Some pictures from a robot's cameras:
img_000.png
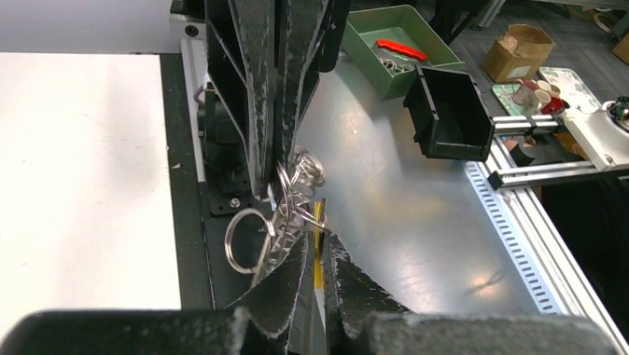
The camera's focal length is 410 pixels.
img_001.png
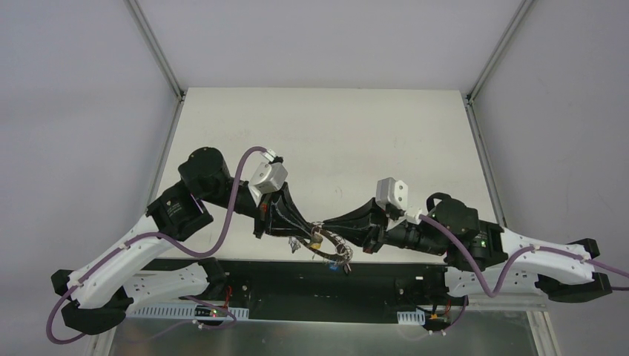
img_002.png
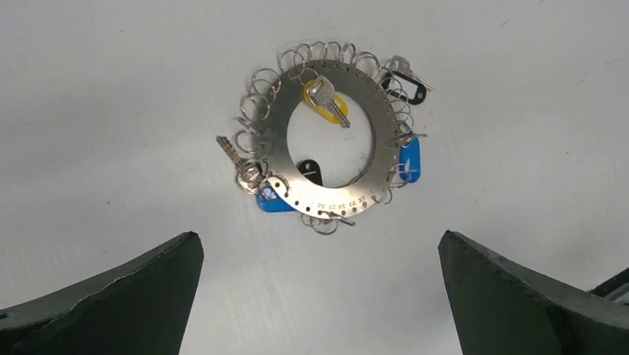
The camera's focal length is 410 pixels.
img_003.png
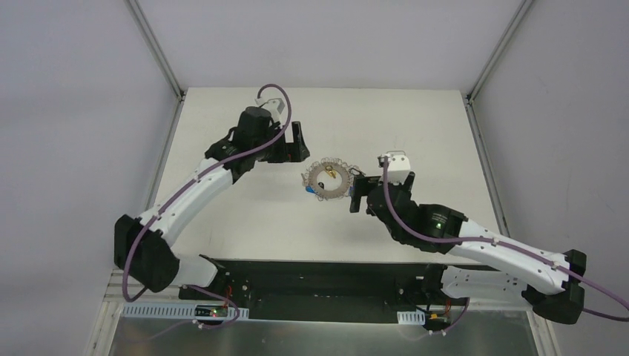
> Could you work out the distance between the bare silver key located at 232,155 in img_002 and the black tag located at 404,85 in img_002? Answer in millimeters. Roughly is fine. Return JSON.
{"result_mm": 178}
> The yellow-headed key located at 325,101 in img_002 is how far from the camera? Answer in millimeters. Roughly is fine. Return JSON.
{"result_mm": 356}
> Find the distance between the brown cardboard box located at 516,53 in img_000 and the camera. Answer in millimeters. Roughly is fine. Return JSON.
{"result_mm": 2220}
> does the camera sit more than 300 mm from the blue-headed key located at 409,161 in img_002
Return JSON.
{"result": true}
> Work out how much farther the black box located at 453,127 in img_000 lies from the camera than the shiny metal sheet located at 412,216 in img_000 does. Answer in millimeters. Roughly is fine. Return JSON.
{"result_mm": 133}
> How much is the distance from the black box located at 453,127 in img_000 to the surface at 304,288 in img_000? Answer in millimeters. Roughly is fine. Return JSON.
{"result_mm": 745}
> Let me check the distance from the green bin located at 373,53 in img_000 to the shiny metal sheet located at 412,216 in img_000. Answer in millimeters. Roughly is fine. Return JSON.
{"result_mm": 326}
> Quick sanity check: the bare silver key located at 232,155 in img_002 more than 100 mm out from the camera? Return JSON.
{"result": true}
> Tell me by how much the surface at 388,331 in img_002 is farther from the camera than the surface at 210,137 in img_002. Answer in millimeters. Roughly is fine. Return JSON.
{"result_mm": 59}
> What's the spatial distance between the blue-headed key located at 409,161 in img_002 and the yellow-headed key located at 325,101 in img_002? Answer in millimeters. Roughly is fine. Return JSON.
{"result_mm": 103}
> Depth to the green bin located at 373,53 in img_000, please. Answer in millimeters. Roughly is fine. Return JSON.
{"result_mm": 772}
